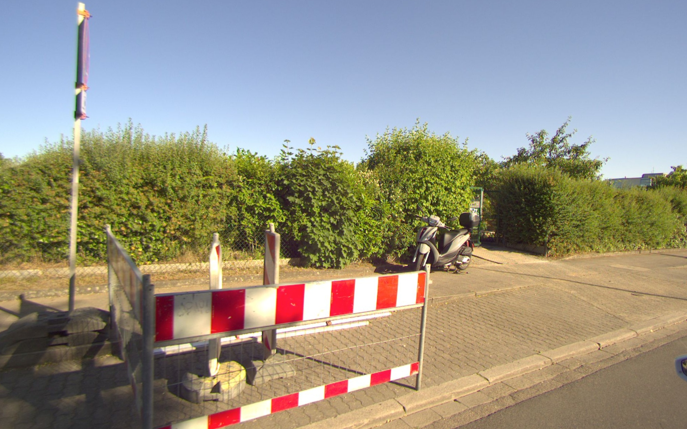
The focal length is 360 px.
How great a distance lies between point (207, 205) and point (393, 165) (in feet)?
13.0

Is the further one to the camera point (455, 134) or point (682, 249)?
point (682, 249)

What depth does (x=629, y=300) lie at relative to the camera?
6.21 m

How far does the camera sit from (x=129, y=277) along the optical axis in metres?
5.35

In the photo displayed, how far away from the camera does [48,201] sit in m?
5.00

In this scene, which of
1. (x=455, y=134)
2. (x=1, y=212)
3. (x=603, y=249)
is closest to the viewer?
(x=1, y=212)

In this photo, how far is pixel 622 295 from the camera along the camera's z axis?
6526 millimetres

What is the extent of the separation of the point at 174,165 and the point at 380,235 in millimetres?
4140

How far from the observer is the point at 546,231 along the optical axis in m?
11.2

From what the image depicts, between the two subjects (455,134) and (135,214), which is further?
(455,134)

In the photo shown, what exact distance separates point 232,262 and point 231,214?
32.0 inches

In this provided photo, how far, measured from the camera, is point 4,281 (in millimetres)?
4681

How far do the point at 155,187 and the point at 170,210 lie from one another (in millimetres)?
398

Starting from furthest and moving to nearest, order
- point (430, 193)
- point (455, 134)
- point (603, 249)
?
point (603, 249) → point (455, 134) → point (430, 193)

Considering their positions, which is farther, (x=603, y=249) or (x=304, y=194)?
(x=603, y=249)

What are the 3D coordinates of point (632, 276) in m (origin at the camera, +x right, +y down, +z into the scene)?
(6.67, 1.38, 8.26)

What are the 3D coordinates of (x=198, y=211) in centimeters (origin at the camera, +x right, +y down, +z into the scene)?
(-236, -4, 586)

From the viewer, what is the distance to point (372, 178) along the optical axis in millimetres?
7553

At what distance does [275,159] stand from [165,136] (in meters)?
2.04

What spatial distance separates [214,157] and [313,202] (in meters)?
1.87

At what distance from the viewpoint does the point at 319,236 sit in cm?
667

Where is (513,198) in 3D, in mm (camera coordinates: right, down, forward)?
(5459, -505, 11510)

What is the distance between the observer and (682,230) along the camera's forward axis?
1619cm
